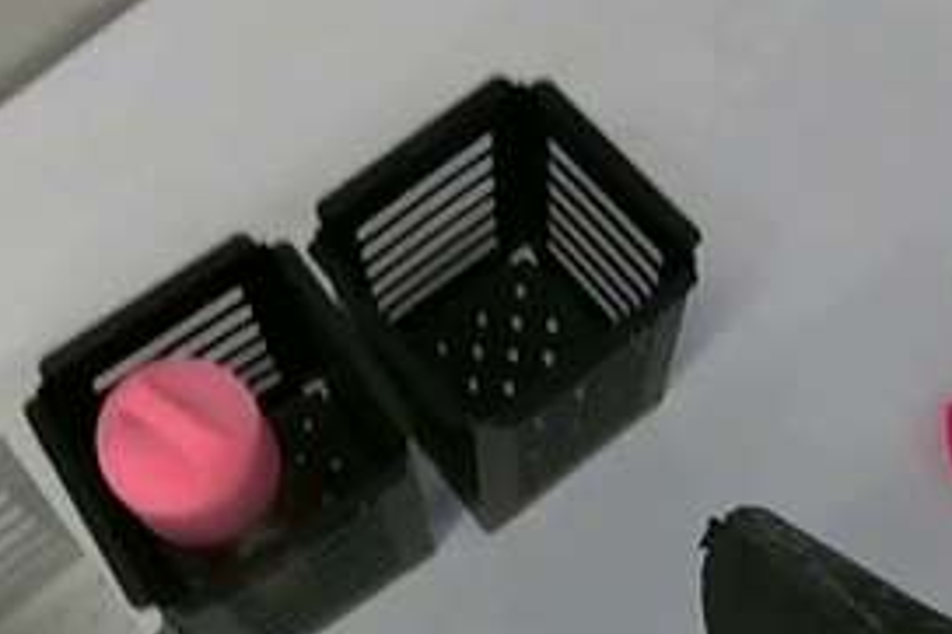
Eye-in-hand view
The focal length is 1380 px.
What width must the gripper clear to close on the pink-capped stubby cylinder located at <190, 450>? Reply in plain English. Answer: Around 0.041m across.
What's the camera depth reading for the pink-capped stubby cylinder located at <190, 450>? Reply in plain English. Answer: It's 0.332m away.
